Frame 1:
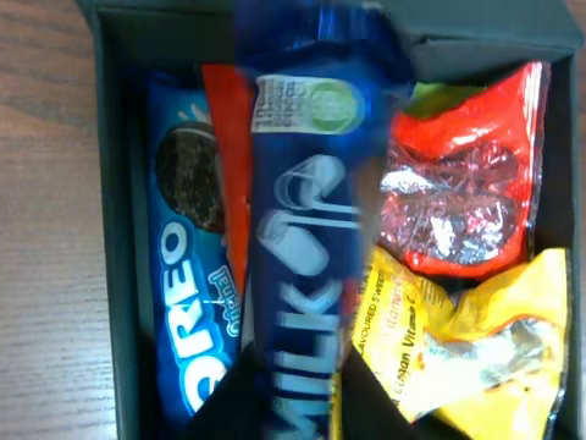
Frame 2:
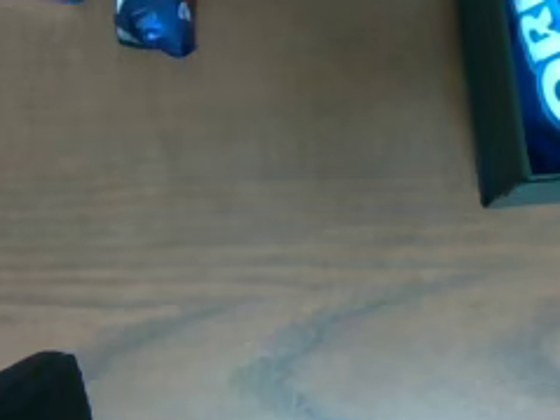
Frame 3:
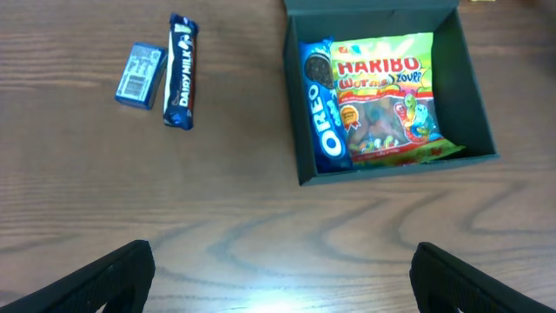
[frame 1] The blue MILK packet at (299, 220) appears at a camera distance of 68 mm.
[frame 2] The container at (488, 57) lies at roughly 295 mm from the camera.
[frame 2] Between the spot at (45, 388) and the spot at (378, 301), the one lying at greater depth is the spot at (378, 301).
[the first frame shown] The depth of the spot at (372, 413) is 62 mm.
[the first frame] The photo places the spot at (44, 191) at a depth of 187 mm.
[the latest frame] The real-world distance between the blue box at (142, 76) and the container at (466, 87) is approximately 379 mm.
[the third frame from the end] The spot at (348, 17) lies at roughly 67 mm from the camera.
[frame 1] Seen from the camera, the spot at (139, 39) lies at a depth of 138 mm.
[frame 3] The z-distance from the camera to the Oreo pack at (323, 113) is 321 mm.
